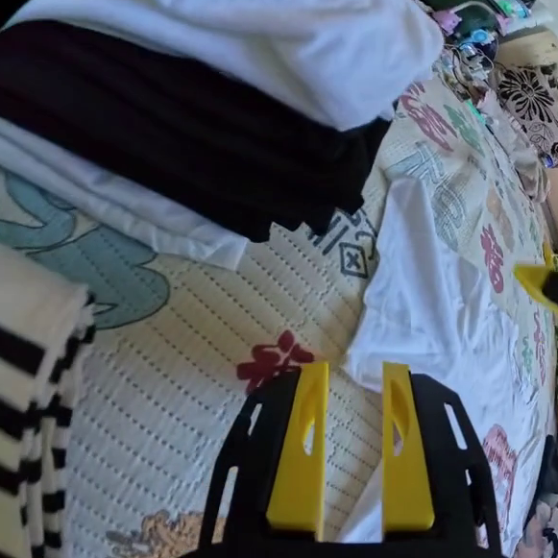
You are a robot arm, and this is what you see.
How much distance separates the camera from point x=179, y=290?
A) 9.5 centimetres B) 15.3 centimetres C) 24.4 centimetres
B
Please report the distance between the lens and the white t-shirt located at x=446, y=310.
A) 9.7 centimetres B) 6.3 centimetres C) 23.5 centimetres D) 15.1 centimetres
C
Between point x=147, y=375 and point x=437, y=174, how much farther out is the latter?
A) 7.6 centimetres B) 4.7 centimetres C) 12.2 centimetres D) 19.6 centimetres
D
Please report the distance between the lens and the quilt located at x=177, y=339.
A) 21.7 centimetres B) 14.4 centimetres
B
